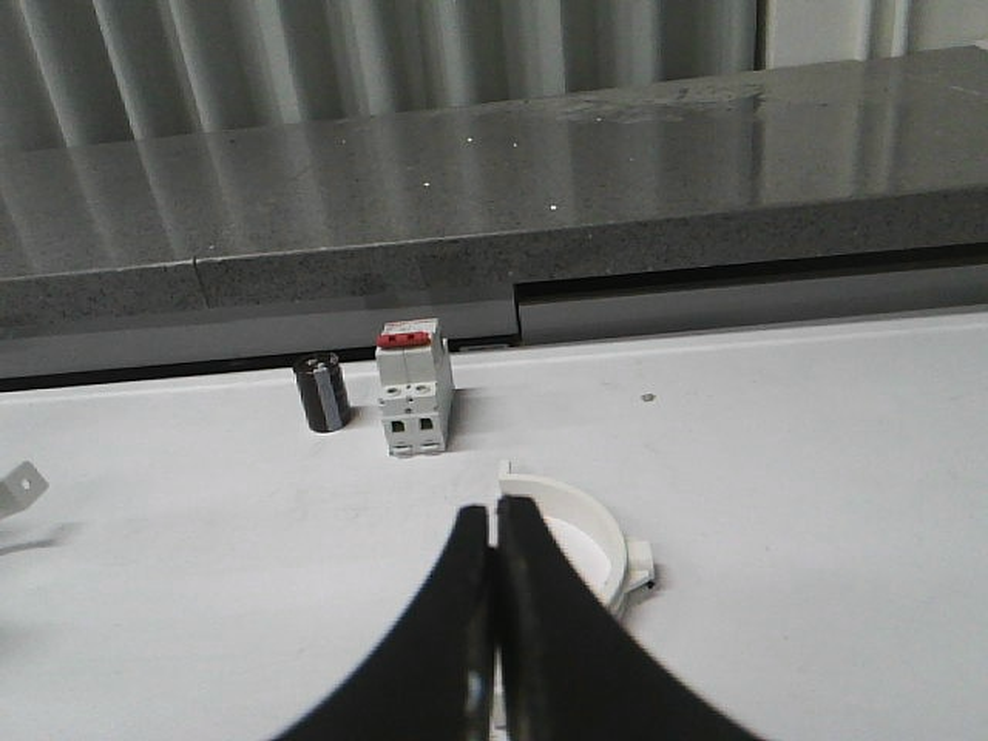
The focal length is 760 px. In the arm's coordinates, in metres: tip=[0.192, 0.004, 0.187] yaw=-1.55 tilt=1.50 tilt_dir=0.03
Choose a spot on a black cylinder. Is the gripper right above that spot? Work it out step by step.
Black cylinder: at (317, 371)
Where the gripper would land: below the picture
Error right in the picture ≈ -0.133 m
Error up in the picture ≈ 0.349 m
Picture right, in the arm's axes = (cos(yaw), sin(yaw)) = (cos(-1.55), sin(-1.55)) = (0.021, -1.000)
Picture up, in the arm's axes = (-sin(yaw), cos(yaw)) = (1.000, 0.021)
Move = error right × picture right + error up × picture up = -0.133 × (0.021, -1.000) + 0.349 × (1.000, 0.021) = (0.346, 0.140) m
Target = tip + move = (0.192, 0.004) + (0.346, 0.140) = (0.538, 0.144) m
Distance to move = √(0.346² + 0.140²) = 0.373 m
Lined up (within 0.02 m)? 0.373 ≥ 0.02, so no
